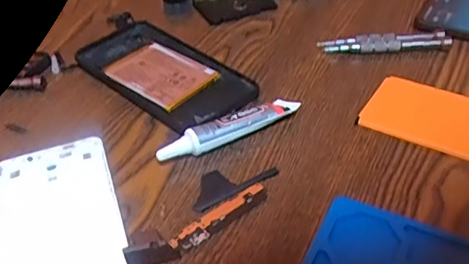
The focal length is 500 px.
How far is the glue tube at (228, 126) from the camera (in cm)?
34.0
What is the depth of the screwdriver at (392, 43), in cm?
41.9
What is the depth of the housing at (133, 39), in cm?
40.7
